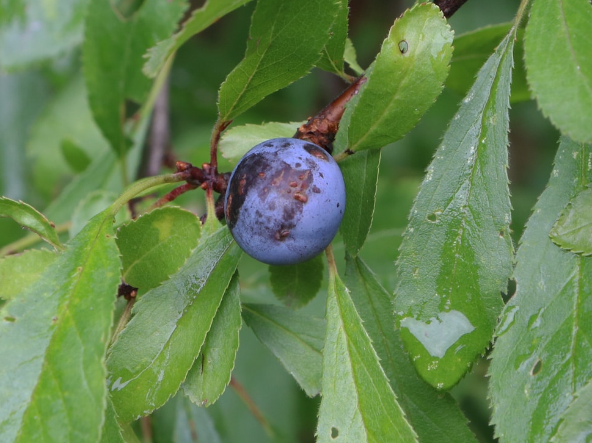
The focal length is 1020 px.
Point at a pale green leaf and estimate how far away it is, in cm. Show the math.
Pixel: (459, 234)
Endpoints: (435, 386), (508, 35)
Size in pixels = √((508 − 435)² + (386 − 35)²) = 359 px
Physical size ≈ 3.8 cm
Distance from the camera = focal length × physical size ÷ size in pixels = 1020 × 3.8 ÷ 359 = 10.8 cm
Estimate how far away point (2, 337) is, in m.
0.102
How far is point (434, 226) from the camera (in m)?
0.109
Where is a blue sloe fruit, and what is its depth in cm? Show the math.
Pixel: (285, 201)
Endpoints: (263, 260), (306, 142)
Size in pixels = √((306 − 263)² + (260 − 142)²) = 126 px
Physical size ≈ 1.3 cm
Distance from the camera = focal length × physical size ÷ size in pixels = 1020 × 1.3 ÷ 126 = 10.5 cm
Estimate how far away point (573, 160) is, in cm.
11.0
